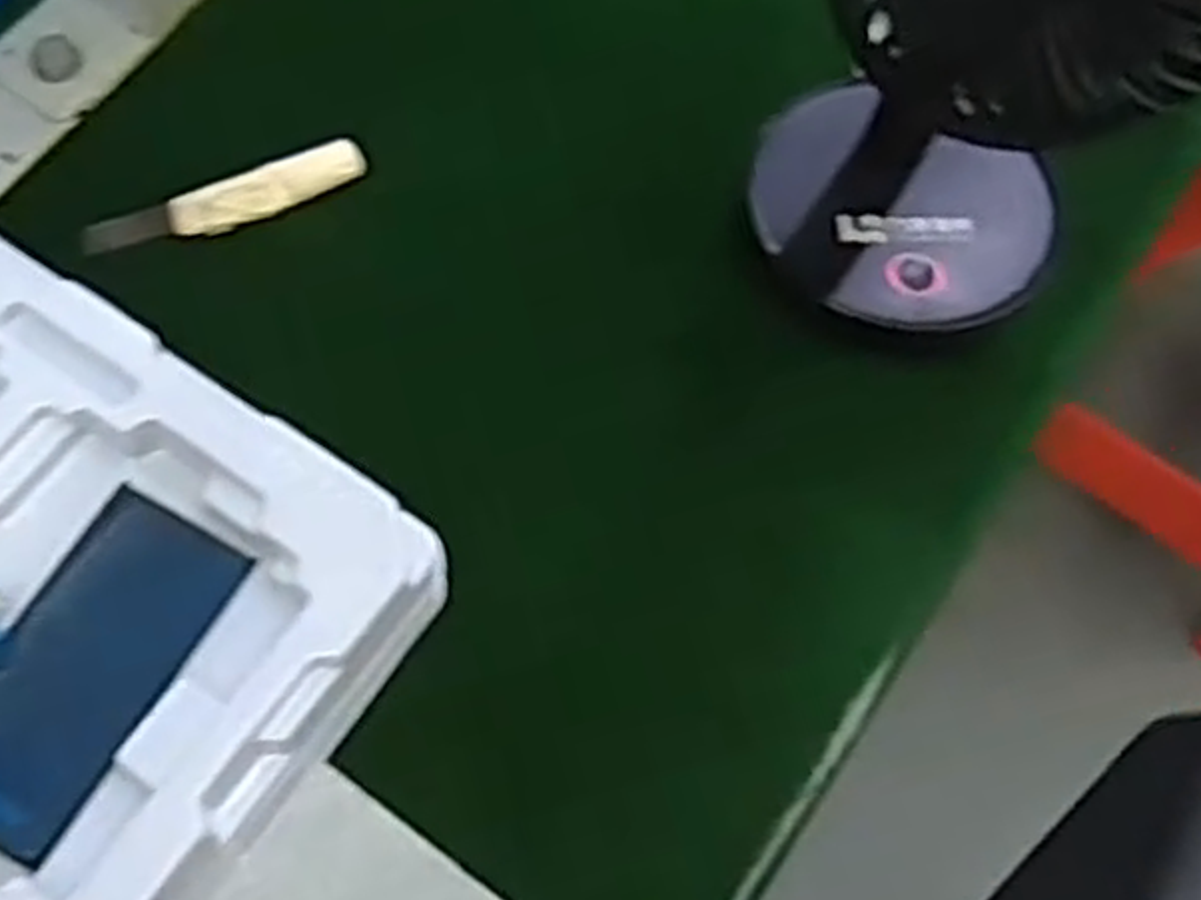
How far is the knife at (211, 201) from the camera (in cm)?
41.3
